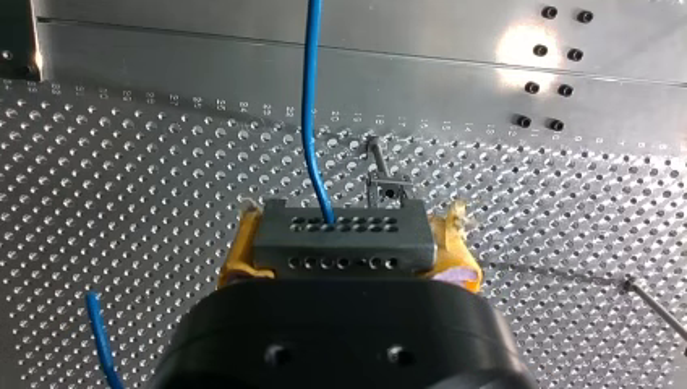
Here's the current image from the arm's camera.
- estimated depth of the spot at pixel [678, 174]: 17.9 in
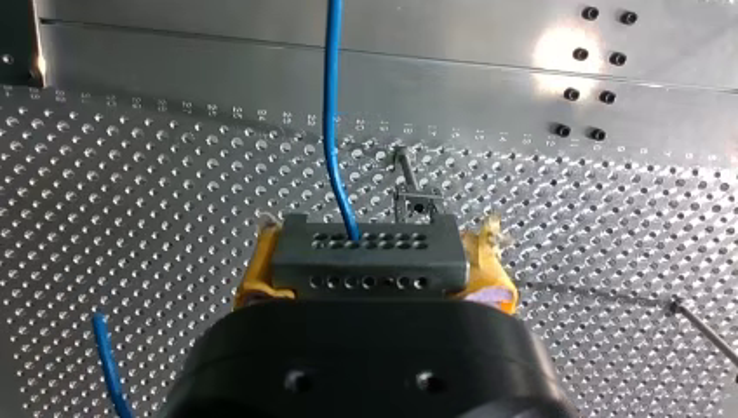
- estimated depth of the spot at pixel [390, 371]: 2.9 in
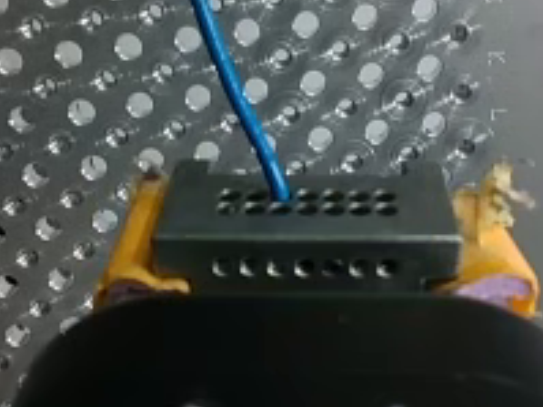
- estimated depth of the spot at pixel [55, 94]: 11.1 in
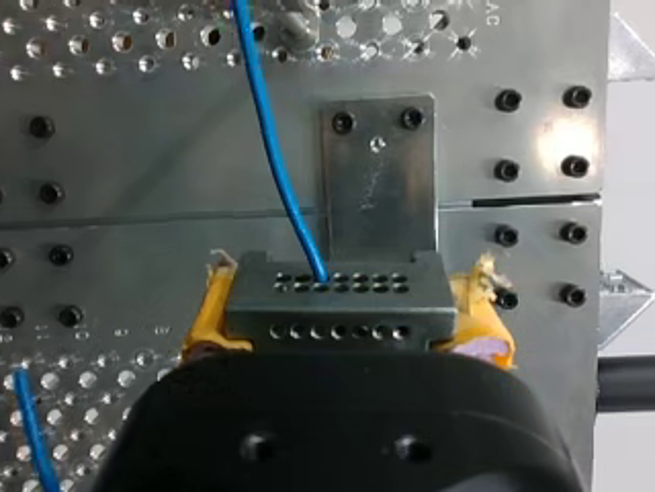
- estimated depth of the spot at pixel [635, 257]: 12.3 in
